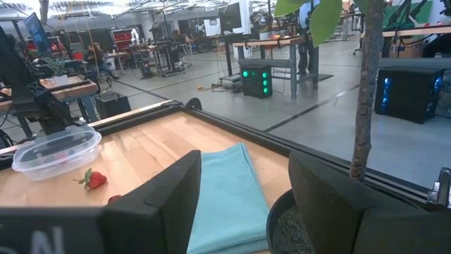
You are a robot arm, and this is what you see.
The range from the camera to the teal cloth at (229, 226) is 29.8 cm.
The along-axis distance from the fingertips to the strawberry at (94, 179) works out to 28.5 cm.
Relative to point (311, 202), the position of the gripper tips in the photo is higher.
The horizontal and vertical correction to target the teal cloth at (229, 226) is 0.5 cm left and 17.0 cm down.
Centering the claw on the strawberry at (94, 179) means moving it 26.7 cm left and 19.8 cm down.
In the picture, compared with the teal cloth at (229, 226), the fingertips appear higher.
